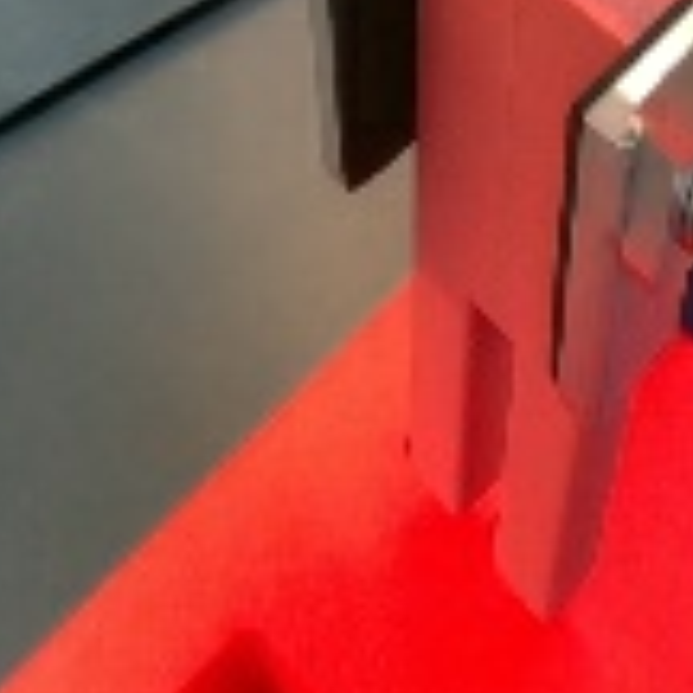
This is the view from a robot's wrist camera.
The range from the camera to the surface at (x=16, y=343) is 31.4 centimeters.
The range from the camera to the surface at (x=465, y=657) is 19.9 centimeters.
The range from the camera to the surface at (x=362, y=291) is 31.9 centimeters.
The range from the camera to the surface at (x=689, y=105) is 10.1 centimeters.
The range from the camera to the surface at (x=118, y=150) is 35.6 centimeters.
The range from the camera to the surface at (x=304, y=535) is 21.6 centimeters.
